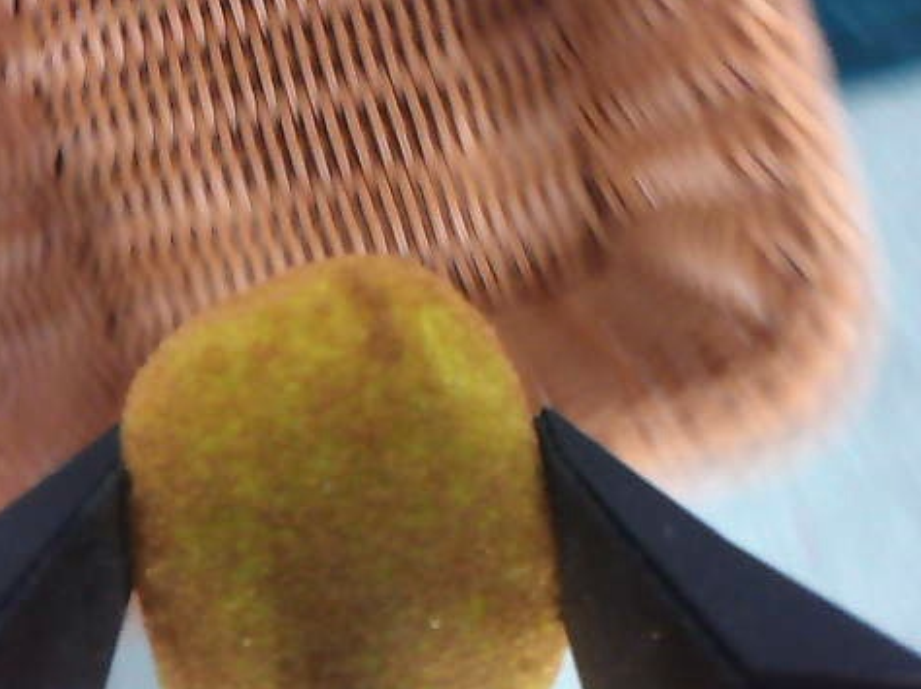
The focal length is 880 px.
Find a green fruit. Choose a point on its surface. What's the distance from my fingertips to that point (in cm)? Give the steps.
Where the fingertips would meet: at (352, 439), depth: about 12.3 cm
Green fruit: at (341, 528), depth: about 10.0 cm
Forward = object depth - fingertip depth = 10.0 - 12.3 = -2.3 cm
Right of the fingertips: about -0.1 cm
Down from the fingertips: about 0.4 cm
Distance = sqrt(forward^2 + right^2 + down^2) = sqrt((-2.3)^2 + (-0.1)^2 + 0.4^2) = 2.3 cm
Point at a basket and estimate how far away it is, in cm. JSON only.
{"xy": [482, 32], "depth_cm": 22.5}
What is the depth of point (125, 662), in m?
0.228
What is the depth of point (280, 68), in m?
0.227
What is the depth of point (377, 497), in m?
0.101
